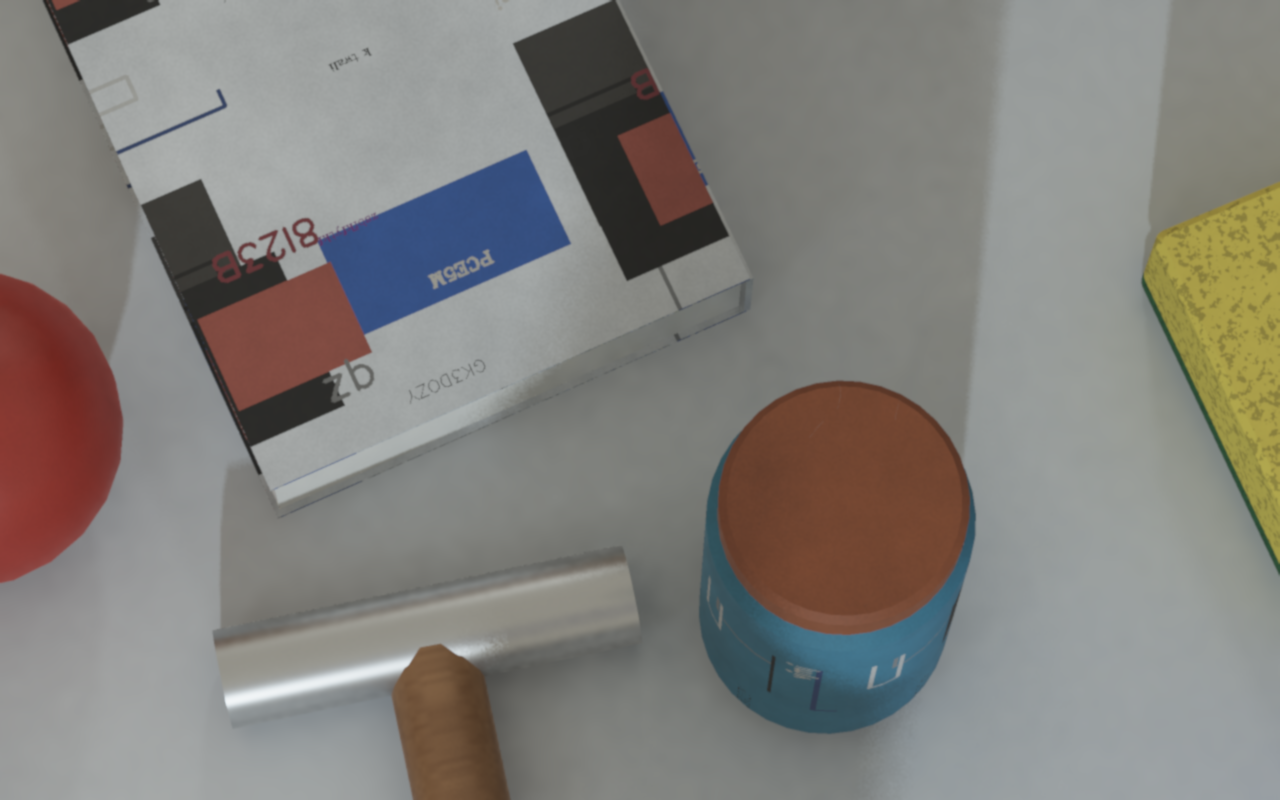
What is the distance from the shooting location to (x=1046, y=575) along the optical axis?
1.416 m

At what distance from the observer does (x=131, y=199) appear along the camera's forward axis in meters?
1.440

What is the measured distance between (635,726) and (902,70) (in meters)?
0.197

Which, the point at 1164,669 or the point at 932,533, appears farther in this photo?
the point at 1164,669

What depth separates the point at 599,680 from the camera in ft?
4.619

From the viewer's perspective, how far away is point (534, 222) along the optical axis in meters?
1.406

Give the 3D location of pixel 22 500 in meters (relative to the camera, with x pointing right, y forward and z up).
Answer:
(-0.158, 1.352, -0.026)

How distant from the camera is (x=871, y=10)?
1455mm

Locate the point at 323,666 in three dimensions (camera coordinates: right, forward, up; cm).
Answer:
(-8.3, 138.2, -7.0)

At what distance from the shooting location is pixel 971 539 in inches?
51.27

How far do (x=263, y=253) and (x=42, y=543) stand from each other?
3.96 inches

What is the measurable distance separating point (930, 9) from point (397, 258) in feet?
0.552

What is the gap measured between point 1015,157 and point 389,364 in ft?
0.605

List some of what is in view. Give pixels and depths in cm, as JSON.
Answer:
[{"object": "jar", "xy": [834, 556], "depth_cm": 128.1}]

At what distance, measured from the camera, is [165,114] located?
4.635 ft

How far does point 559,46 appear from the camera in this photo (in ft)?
4.653
